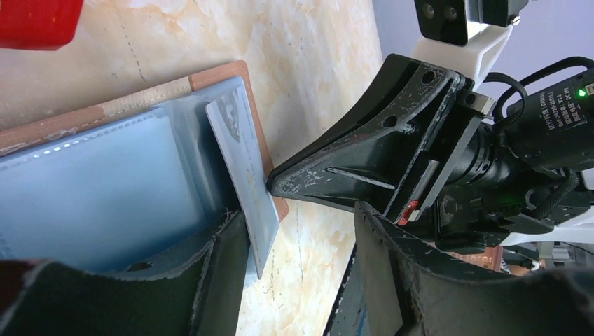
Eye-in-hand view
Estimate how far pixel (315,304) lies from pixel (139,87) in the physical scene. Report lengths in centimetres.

roughly 20.5 cm

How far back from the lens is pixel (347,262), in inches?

It's roughly 12.4 in from the lens.

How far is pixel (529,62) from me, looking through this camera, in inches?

Maybe 20.8 in.

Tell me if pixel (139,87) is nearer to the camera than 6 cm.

No

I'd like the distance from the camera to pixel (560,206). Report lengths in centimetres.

About 25.1 cm.

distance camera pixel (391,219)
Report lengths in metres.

It's roughly 0.200 m from the lens.

